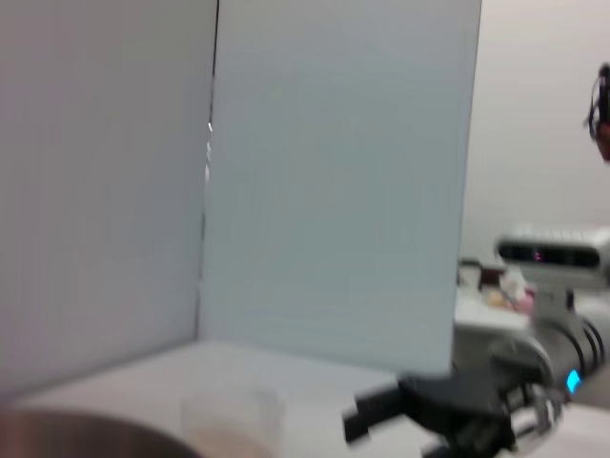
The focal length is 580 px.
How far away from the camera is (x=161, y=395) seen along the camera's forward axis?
58.9 cm

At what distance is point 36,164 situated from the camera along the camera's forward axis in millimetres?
596

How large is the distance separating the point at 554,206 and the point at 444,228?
1.103m

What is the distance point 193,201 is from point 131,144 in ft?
0.541

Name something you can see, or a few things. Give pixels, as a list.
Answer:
- cup (234,425)

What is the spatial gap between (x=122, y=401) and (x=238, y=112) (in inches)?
18.13

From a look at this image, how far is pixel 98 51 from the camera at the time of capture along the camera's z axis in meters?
0.653

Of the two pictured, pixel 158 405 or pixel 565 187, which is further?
pixel 565 187

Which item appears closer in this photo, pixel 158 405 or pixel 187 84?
pixel 158 405

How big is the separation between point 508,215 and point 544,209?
0.100 m

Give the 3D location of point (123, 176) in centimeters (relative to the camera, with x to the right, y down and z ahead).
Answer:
(-21.6, -6.7, 72.1)

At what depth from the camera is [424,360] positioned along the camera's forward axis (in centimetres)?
75.7

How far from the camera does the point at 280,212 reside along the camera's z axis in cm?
83.9

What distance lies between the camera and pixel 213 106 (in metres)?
0.882

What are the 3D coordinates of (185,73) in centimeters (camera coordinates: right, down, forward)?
(-15.7, -21.9, 81.0)

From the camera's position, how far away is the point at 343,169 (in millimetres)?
794

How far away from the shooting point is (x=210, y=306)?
2.944ft

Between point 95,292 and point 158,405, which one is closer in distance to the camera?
point 158,405
